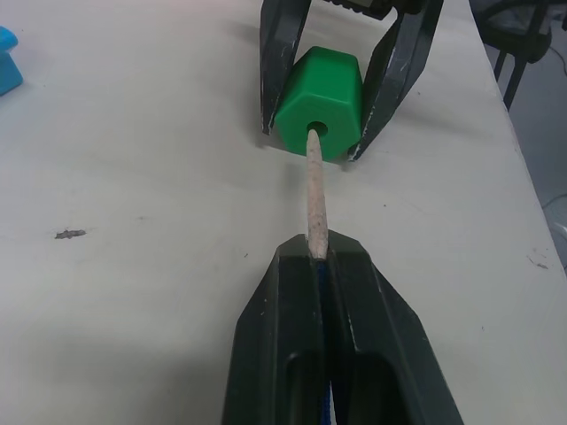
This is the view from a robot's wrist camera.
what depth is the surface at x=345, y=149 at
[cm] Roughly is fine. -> Roughly 13cm from the viewpoint.
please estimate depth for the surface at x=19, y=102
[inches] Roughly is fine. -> It's 5in away.
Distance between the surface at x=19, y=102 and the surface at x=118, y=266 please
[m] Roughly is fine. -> Estimated: 0.08m.
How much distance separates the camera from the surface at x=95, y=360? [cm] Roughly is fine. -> Maybe 8cm.
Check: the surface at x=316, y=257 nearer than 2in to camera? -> no
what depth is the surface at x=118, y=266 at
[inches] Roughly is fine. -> About 4in from the camera.
